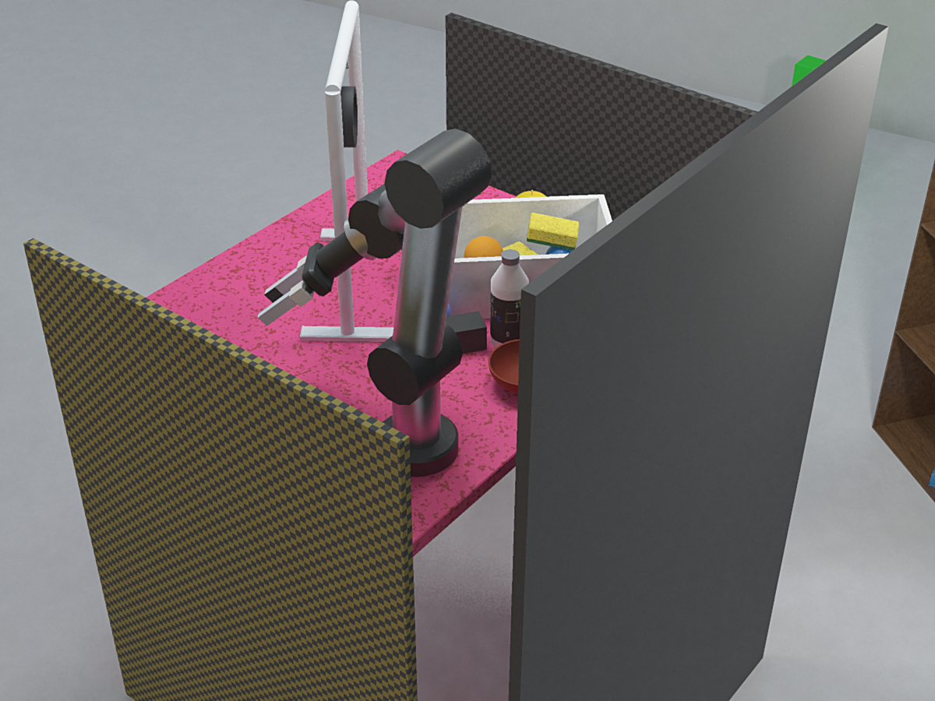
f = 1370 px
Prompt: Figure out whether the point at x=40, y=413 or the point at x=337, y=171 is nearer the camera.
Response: The point at x=337, y=171

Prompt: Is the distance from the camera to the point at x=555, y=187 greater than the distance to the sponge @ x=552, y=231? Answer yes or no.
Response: Yes

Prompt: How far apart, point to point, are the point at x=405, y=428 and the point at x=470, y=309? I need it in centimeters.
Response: 40 cm

